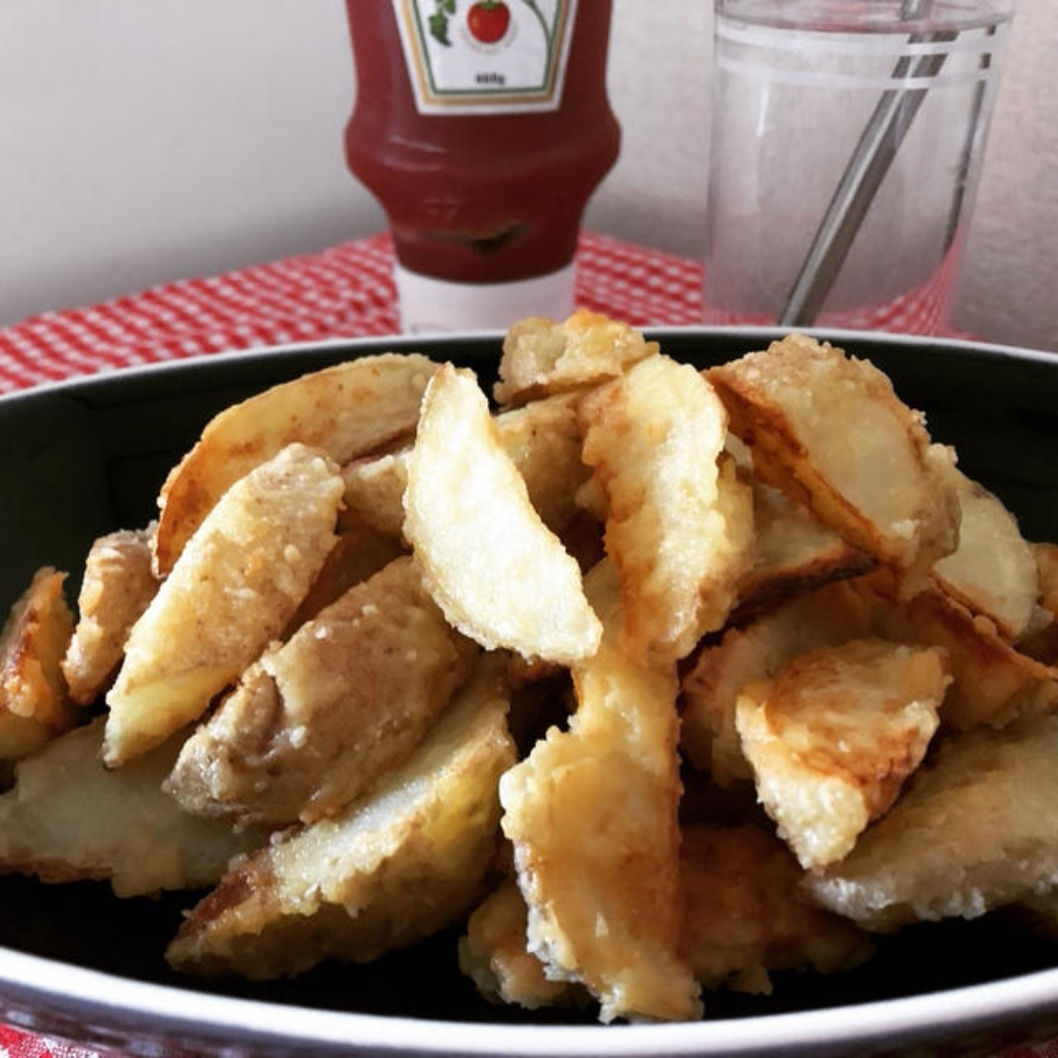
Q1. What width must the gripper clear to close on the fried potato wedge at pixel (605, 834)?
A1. 1.1in

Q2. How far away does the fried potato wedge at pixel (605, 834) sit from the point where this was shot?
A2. 12.9in

